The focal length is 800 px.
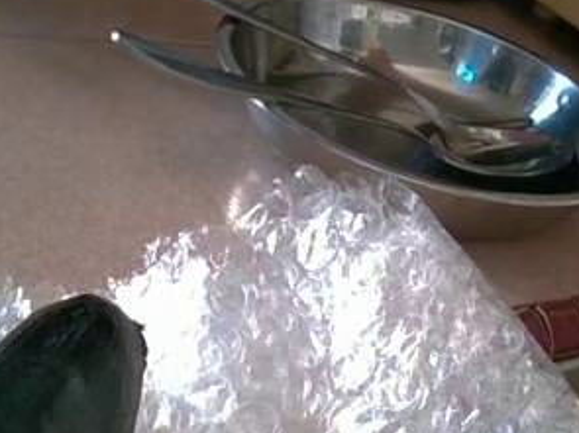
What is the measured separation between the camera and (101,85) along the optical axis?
0.316 m

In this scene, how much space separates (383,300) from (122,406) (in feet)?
0.262

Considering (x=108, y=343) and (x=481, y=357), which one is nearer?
(x=108, y=343)

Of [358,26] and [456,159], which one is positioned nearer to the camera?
[456,159]

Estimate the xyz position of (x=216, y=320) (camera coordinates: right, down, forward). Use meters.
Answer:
(-0.015, 0.021, 0.161)

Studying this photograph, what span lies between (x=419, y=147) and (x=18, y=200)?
0.151m

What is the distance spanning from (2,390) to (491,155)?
0.856 ft

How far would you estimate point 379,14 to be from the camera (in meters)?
0.357

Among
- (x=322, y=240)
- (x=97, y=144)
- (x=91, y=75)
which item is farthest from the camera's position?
(x=91, y=75)

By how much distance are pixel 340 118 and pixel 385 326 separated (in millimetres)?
176

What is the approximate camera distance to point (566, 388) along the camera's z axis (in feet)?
0.470

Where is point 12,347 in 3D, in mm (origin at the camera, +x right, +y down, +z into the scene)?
(-27, 13, 79)

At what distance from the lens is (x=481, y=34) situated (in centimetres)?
35.0

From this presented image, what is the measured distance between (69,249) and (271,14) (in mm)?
151

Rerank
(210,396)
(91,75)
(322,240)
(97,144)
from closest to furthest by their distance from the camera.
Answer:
(210,396) < (322,240) < (97,144) < (91,75)

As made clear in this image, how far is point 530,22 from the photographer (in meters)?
0.481

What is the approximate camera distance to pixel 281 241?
0.177 metres

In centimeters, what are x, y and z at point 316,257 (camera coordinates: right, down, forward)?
(0.6, 0.9, 17.2)

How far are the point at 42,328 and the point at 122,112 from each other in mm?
225

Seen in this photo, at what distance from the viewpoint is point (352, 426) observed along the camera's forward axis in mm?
138

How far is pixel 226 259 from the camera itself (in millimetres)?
174

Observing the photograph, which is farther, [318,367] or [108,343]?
[318,367]

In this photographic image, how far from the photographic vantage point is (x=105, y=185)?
10.22 inches
